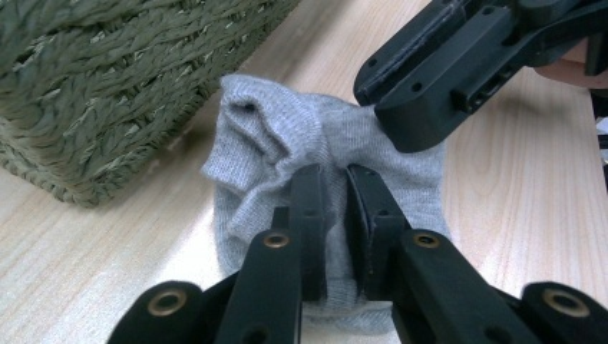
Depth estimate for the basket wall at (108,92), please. 8 cm
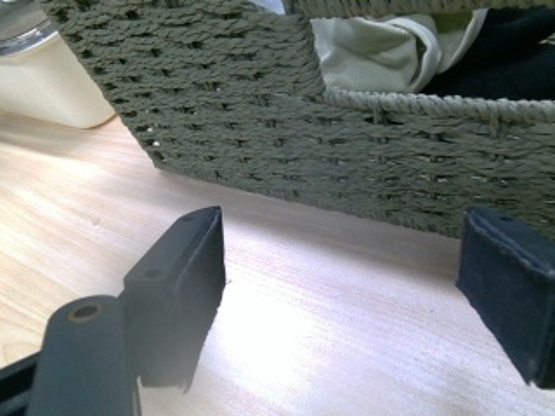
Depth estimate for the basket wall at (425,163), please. 14 cm
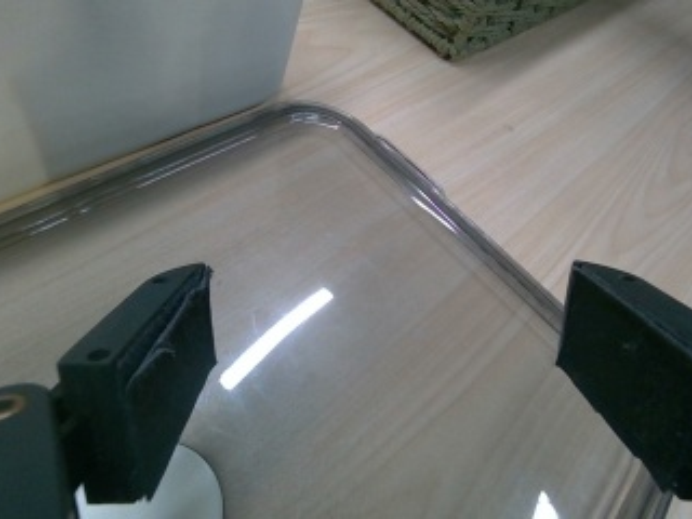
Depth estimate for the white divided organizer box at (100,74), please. 13 cm
